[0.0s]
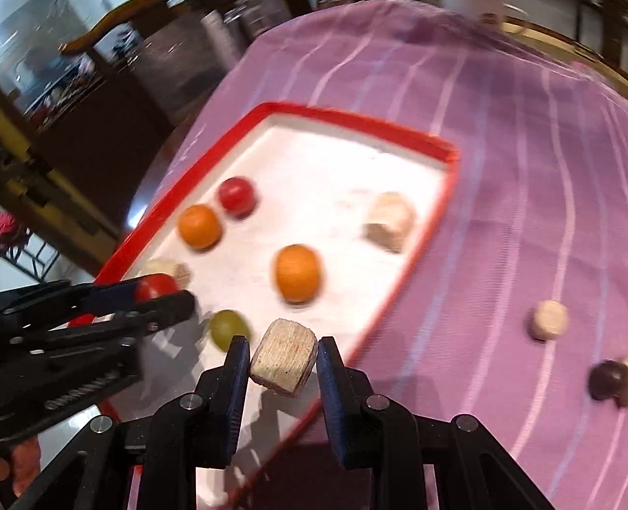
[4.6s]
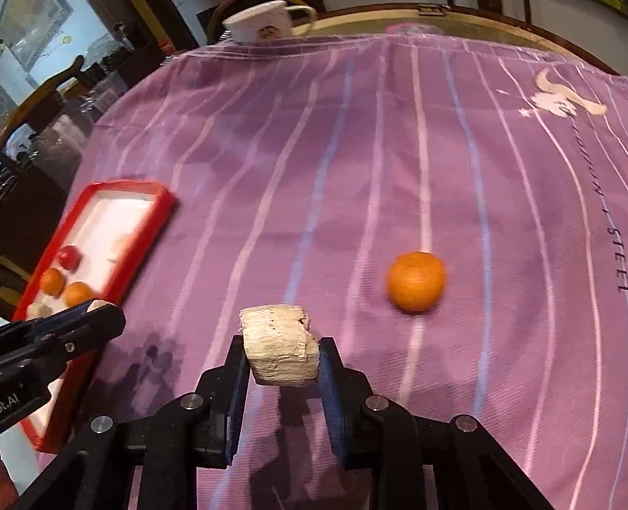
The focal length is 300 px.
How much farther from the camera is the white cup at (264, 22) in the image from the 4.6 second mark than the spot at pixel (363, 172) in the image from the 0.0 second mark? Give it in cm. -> 10.7 cm
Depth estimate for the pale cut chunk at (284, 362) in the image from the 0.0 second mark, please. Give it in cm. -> around 11.0 cm
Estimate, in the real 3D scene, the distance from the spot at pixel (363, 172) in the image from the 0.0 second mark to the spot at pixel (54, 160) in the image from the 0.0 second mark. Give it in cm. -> around 111.6 cm
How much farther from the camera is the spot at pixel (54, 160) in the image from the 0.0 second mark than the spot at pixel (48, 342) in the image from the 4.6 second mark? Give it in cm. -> 65.0 cm
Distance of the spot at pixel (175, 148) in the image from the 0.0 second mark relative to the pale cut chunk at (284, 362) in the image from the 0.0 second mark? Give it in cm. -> around 40.2 cm
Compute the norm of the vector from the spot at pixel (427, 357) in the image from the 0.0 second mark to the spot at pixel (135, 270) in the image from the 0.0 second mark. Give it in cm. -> around 24.4 cm
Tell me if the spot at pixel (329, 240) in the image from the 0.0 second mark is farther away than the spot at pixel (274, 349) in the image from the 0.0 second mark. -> yes
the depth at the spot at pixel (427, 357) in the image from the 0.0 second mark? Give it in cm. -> around 15.4 cm
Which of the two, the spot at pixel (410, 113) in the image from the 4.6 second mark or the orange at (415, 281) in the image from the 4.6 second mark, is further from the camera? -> the spot at pixel (410, 113) in the image from the 4.6 second mark
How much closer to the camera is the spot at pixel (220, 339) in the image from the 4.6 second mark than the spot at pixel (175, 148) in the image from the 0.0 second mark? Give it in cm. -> 20.7 cm
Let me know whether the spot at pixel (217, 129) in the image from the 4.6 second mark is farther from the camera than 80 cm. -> no
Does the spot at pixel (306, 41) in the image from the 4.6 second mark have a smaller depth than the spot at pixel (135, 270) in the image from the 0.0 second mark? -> no
